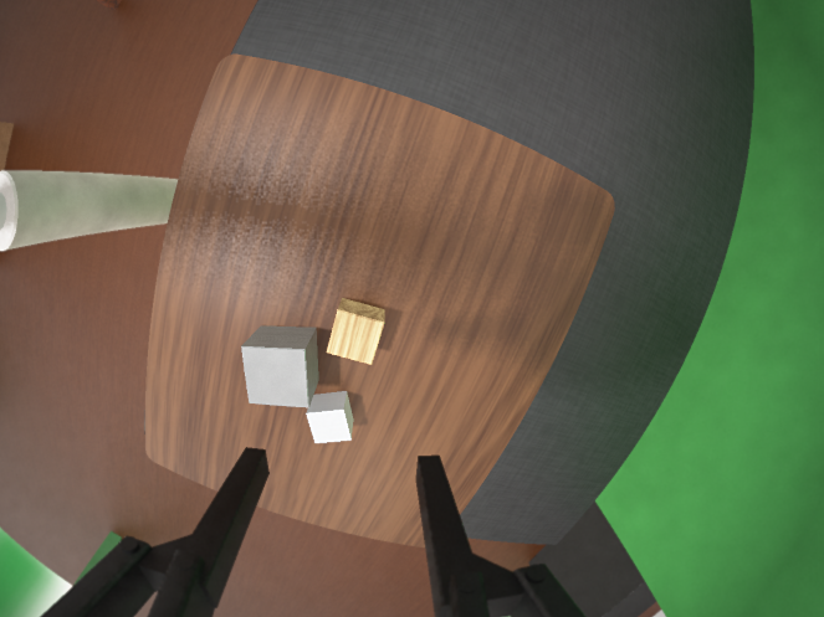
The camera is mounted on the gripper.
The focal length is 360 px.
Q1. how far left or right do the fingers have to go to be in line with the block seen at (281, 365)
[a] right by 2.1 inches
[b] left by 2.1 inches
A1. b

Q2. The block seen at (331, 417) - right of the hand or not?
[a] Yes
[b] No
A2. b

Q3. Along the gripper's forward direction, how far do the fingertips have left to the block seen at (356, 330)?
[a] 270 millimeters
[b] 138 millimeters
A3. b

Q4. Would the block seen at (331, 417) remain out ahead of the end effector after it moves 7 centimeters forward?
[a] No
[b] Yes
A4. b

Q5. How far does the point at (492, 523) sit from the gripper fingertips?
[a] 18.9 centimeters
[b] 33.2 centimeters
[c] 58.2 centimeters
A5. b

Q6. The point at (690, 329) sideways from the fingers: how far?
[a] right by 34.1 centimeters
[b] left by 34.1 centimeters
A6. a

